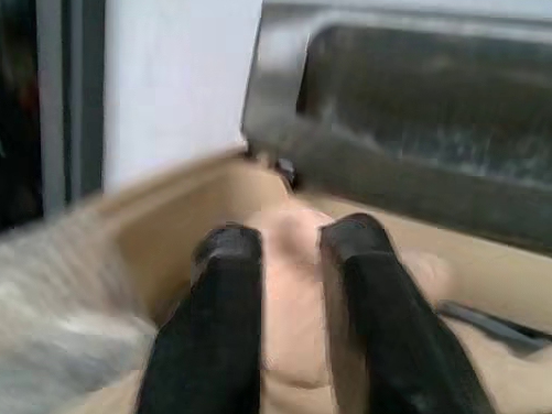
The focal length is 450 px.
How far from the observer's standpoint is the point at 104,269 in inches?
9.55

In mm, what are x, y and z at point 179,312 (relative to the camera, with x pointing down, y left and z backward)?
(16, 15, -67)

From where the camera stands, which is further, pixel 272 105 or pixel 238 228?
pixel 272 105

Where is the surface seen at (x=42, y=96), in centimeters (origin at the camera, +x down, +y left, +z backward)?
(-16.6, 35.0, -65.2)

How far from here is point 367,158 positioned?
0.364 m

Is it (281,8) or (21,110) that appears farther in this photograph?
(21,110)

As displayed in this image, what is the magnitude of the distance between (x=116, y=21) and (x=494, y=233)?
1.775 ft

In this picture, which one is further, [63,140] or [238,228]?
[63,140]

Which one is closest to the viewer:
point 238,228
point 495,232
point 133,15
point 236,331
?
point 236,331

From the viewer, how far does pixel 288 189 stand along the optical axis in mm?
382

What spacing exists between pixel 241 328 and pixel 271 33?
349mm

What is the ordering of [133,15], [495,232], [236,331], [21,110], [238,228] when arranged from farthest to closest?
[21,110]
[133,15]
[495,232]
[238,228]
[236,331]

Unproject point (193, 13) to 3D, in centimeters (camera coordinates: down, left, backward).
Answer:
(-24.2, 10.3, -55.1)

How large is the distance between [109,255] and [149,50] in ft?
1.380

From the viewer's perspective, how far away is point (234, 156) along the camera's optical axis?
39.6 cm

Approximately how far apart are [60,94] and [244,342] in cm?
68.5

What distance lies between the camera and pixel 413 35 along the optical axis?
32.7cm

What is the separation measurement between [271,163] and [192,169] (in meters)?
0.074

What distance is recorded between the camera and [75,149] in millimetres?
659

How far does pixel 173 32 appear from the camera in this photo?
1.861 ft

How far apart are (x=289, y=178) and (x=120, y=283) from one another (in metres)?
0.183

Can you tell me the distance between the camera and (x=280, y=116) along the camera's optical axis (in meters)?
0.384

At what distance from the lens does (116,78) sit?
2.045 ft
